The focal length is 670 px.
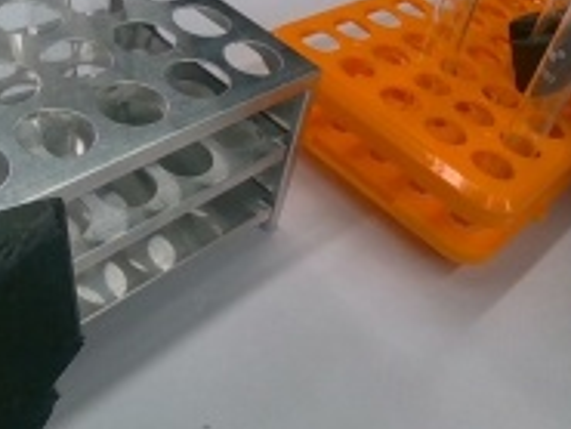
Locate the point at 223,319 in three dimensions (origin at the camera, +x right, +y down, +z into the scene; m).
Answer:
(-0.021, 0.036, 0.232)

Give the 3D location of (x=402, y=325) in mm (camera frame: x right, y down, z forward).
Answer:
(44, 41, 245)

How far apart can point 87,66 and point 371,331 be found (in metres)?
0.13

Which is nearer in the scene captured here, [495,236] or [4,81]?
[4,81]

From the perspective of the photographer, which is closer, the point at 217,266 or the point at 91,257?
the point at 91,257

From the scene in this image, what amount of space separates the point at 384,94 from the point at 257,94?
82 mm

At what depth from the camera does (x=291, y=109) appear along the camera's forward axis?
22.3 centimetres

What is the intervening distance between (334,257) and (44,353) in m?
0.19

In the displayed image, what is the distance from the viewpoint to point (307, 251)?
0.26 meters

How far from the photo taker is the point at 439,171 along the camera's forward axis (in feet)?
0.78

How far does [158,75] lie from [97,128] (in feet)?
0.10

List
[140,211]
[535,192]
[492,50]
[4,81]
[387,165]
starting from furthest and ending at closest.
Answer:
[492,50] > [387,165] > [535,192] > [140,211] > [4,81]

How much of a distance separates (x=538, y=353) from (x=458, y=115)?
97 mm

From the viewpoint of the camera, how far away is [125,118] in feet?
0.60

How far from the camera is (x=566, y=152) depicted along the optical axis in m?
0.26

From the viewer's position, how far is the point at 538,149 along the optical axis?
258mm

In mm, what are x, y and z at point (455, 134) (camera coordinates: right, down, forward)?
(67, -32, 259)

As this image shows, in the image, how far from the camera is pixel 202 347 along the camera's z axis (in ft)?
0.73

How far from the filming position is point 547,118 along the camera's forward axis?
9.75 inches

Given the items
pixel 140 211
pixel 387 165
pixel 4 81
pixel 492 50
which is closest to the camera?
pixel 4 81

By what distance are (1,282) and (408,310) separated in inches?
7.72

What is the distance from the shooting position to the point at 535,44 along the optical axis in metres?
0.26

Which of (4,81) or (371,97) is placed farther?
(371,97)
